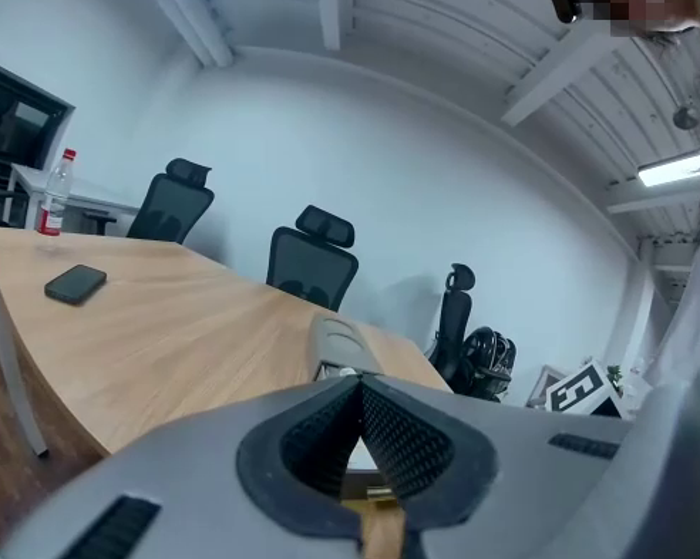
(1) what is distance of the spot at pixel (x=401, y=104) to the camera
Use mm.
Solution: It's 1520 millimeters away.
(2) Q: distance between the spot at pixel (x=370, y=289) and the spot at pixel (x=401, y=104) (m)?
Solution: My estimate is 1.637 meters.
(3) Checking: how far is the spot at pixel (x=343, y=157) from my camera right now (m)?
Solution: Approximately 1.577 meters.
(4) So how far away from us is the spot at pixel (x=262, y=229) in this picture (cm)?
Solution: The spot at pixel (x=262, y=229) sits about 163.0 centimeters away.
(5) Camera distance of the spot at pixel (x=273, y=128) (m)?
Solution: Maybe 1.543 meters.
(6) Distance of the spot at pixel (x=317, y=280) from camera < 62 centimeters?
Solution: nope
